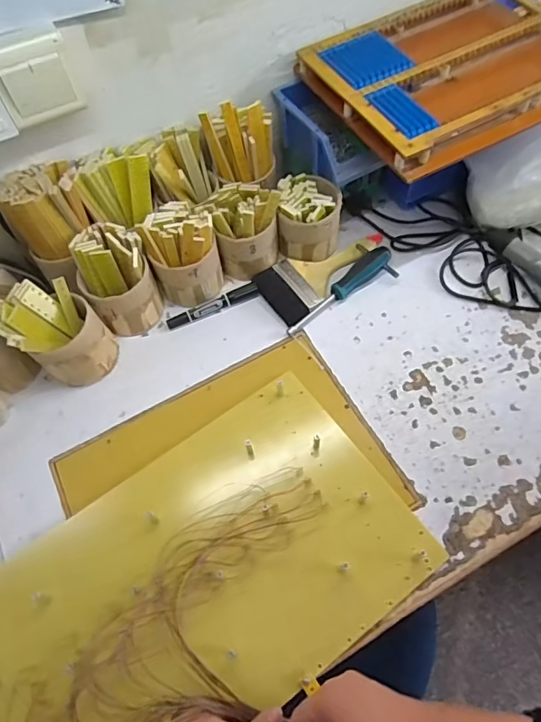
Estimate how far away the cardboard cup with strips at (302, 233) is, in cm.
72.7
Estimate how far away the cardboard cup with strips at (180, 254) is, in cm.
69.4
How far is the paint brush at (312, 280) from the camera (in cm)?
74.1
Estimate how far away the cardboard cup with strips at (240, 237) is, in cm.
71.7
